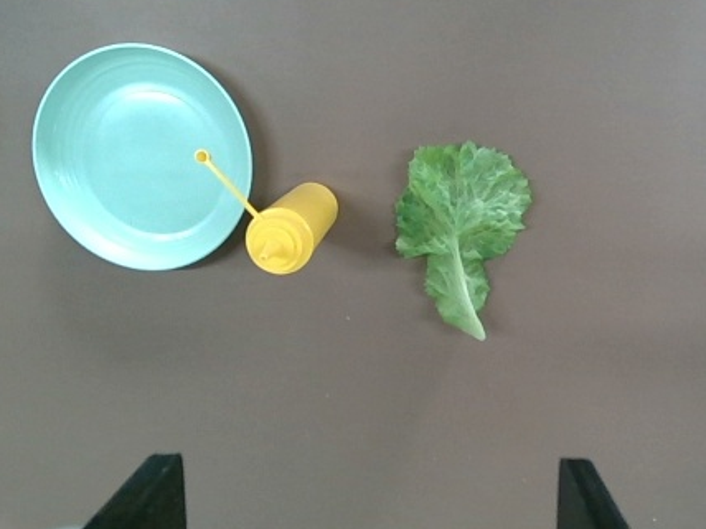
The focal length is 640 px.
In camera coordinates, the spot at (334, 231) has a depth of 59.0 cm.
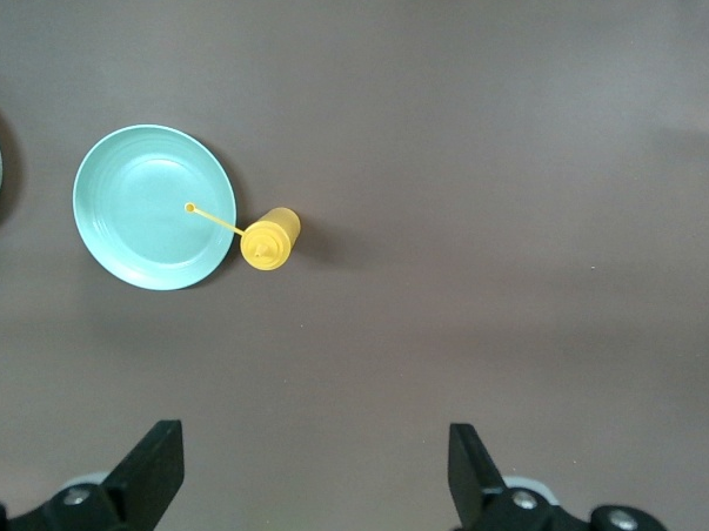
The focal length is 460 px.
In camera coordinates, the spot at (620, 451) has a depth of 63.4 cm.
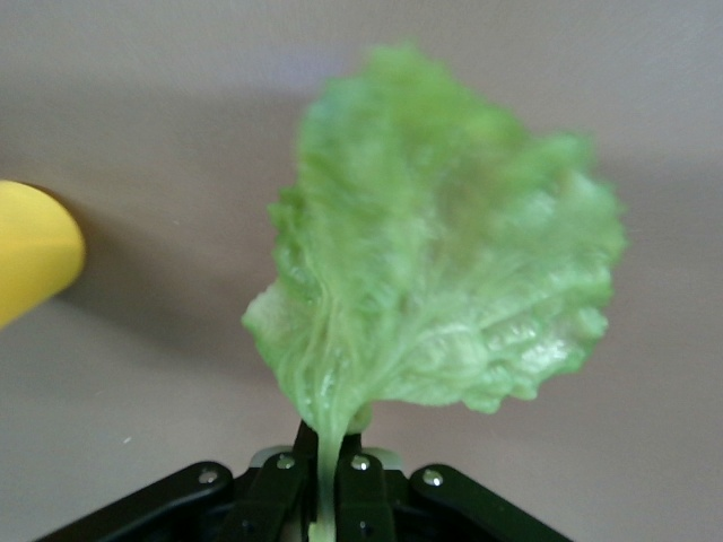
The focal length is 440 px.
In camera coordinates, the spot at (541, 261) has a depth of 13.7 cm.
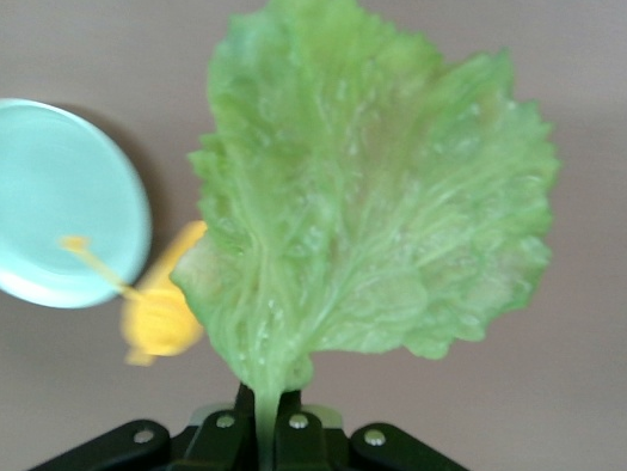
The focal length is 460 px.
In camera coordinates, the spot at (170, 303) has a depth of 30.1 cm.
